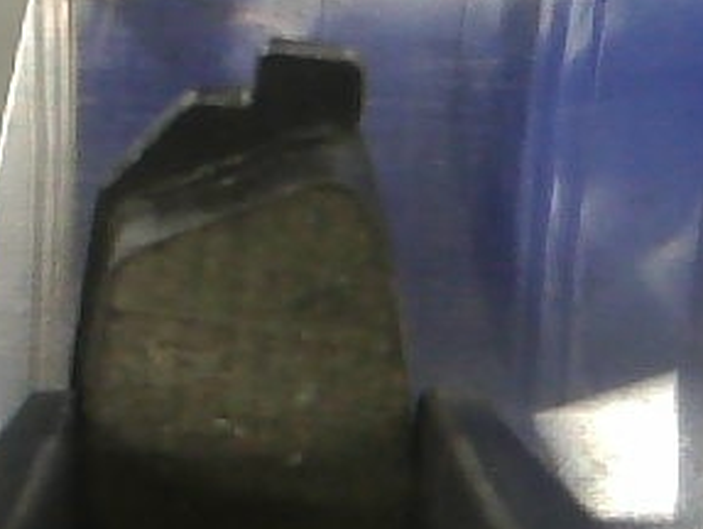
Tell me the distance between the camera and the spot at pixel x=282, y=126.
110 mm.
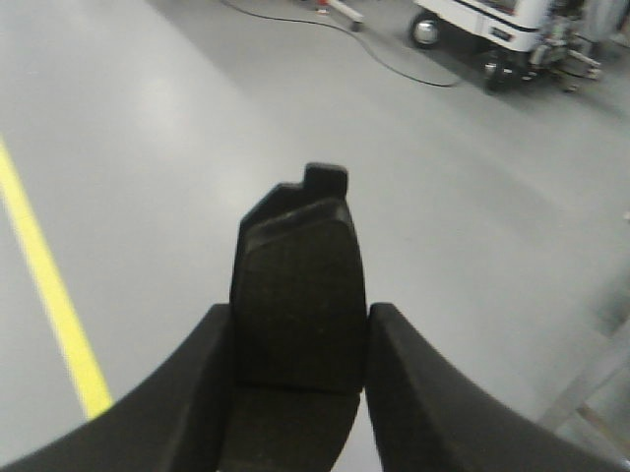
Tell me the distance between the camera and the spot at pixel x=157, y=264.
1394 mm.
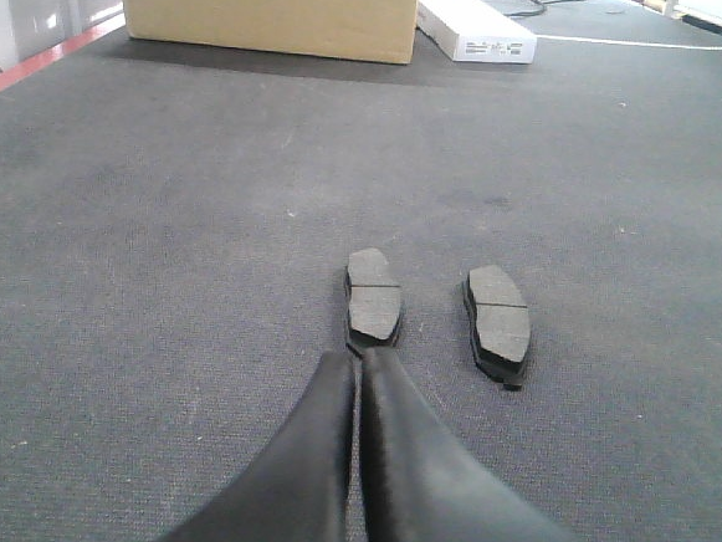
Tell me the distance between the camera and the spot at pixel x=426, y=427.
95 mm.
